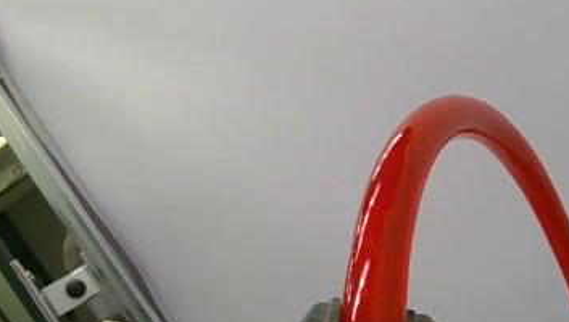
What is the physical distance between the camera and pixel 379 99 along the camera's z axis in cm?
68.4

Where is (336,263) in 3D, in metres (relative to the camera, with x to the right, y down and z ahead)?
(0.057, 0.110, 0.745)

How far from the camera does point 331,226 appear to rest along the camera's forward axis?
2.416 feet

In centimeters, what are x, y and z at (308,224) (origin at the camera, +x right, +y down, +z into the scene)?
(2.7, 6.8, 74.6)

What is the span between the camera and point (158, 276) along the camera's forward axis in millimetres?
839

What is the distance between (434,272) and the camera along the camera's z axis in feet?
2.304

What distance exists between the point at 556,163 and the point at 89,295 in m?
0.547

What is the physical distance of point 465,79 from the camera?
25.47 inches

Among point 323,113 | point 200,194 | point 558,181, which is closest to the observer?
point 558,181

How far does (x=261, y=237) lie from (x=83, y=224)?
0.703 feet

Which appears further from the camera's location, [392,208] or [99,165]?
[99,165]

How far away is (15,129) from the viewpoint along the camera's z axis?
2.759ft

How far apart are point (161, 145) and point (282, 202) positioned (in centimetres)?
14.8

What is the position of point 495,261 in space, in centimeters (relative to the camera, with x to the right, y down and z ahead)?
(21.2, 10.0, 67.3)

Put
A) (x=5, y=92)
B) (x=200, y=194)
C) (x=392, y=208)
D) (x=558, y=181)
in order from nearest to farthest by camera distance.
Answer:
1. (x=392, y=208)
2. (x=558, y=181)
3. (x=200, y=194)
4. (x=5, y=92)

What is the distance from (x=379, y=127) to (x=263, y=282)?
227 millimetres

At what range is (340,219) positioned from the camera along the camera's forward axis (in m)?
0.730

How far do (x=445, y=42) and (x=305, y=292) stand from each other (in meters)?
0.310

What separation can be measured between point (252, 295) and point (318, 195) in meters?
0.151

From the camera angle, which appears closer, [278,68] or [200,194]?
[278,68]

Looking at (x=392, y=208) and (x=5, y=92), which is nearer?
(x=392, y=208)

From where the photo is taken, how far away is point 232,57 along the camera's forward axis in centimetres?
73.4

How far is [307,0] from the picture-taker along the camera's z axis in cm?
68.9
